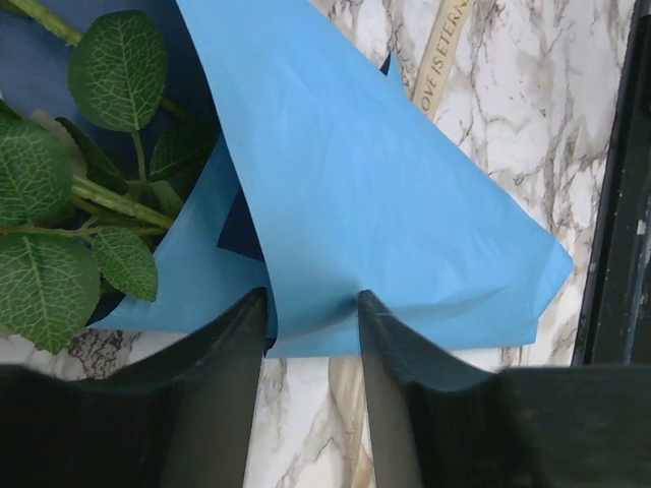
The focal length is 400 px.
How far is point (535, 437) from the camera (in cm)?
3.0
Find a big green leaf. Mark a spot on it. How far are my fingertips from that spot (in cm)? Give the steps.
Where the fingertips would meet: at (311, 299), depth ≈ 14.9 cm
Big green leaf: at (35, 160), depth ≈ 13.0 cm
Forward = object depth - fingertip depth = 13.0 - 14.9 = -1.9 cm
Right of the fingertips ≈ -9.1 cm
Down from the fingertips ≈ -4.8 cm
Distance = √(forward² + right² + down²) = √((-1.9)² + (-9.1)² + (-4.8)²) = 10.5 cm
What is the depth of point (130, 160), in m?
0.187
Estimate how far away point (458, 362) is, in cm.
8.1
